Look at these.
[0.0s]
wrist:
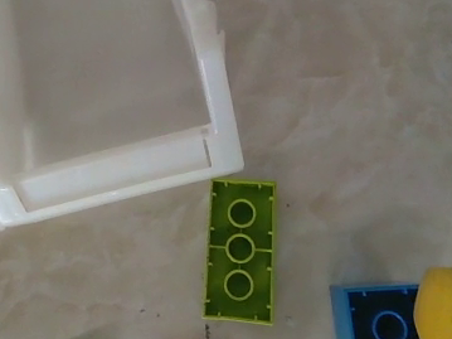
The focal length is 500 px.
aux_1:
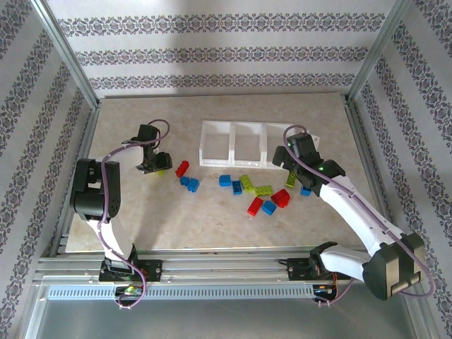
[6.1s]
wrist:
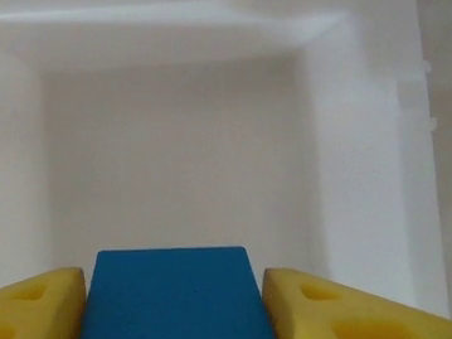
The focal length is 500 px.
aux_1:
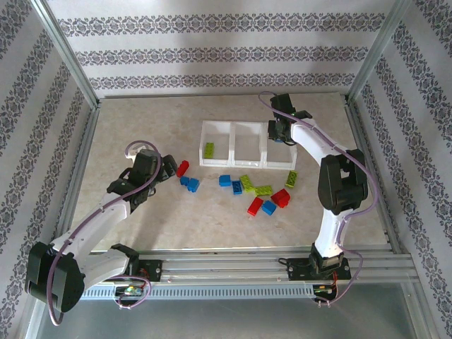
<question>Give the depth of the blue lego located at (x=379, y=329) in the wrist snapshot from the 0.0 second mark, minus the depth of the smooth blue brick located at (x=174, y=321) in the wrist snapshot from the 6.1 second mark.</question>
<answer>11.6 cm</answer>
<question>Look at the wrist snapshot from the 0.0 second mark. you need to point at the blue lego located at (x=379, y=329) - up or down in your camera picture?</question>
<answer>Down</answer>
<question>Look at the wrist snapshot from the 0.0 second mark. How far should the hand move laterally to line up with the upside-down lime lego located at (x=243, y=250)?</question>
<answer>Right by 3.4 cm</answer>
